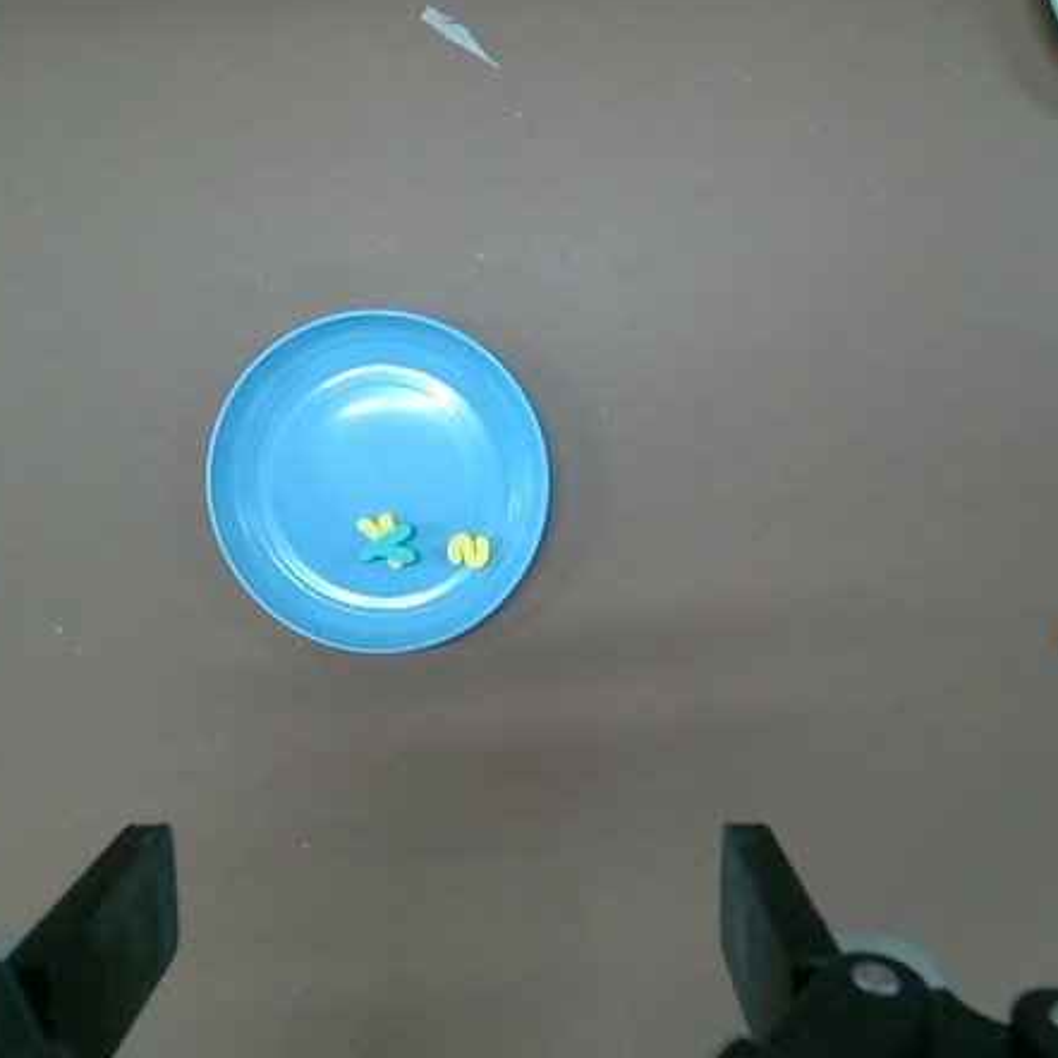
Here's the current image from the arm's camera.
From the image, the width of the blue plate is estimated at 197 millimeters.
